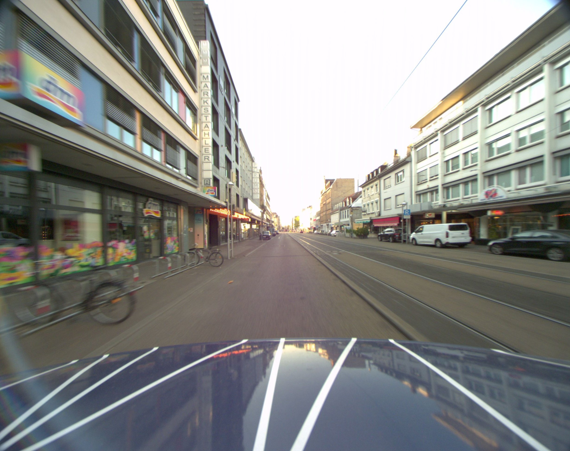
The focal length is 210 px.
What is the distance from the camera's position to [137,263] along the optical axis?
9.13 m

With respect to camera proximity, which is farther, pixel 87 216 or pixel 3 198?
pixel 3 198

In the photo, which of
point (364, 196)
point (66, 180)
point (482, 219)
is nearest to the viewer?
point (66, 180)

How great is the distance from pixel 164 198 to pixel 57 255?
577 cm

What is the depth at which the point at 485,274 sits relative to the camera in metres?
7.01

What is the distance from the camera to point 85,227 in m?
7.05

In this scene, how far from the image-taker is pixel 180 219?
13070 mm

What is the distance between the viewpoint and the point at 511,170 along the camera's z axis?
15935 millimetres

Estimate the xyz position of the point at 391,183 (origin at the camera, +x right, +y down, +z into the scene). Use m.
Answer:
(16.42, -6.45, 33.19)

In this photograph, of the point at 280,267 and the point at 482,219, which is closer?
the point at 280,267

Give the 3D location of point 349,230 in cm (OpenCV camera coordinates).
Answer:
(1320, 116, 4376)

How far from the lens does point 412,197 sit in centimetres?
2764

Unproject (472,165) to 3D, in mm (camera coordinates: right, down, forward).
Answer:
(16820, -5354, 19385)

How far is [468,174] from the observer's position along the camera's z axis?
19639 millimetres

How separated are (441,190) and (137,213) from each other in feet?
87.5

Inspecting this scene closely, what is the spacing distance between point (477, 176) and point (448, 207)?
13.5ft

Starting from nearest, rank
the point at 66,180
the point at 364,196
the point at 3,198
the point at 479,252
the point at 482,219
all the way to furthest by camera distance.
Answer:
the point at 66,180 < the point at 3,198 < the point at 479,252 < the point at 482,219 < the point at 364,196

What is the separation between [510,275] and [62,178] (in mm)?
14092

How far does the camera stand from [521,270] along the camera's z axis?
8257 millimetres

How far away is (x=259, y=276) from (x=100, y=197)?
632 cm

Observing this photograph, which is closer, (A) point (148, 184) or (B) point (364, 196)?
(A) point (148, 184)

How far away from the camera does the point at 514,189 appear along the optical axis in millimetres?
15682

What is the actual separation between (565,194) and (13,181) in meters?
22.2
